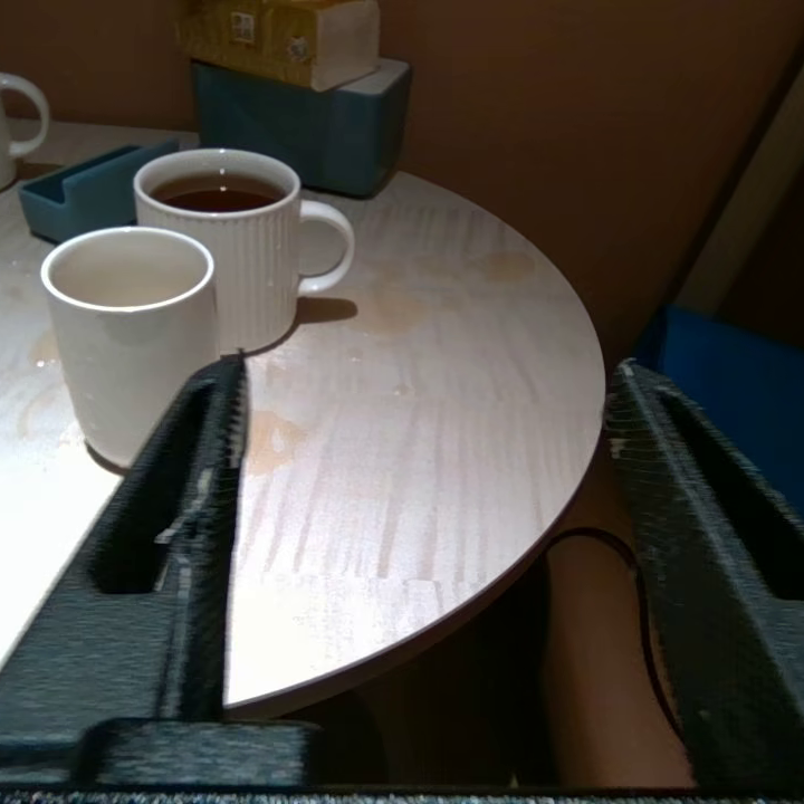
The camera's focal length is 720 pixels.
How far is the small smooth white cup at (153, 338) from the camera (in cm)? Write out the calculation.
Real size ≈ 6.9 cm
Edges: (60, 360), (216, 324)
Size in the image = sqrt((216 - 60)^2 + (360 - 324)^2) = 160 px
Depth = focal length * real size / size in the image = 720 * 6.9 / 160 = 31.1 cm
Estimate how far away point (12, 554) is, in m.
0.316
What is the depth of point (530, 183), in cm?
76.7
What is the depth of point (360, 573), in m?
0.316
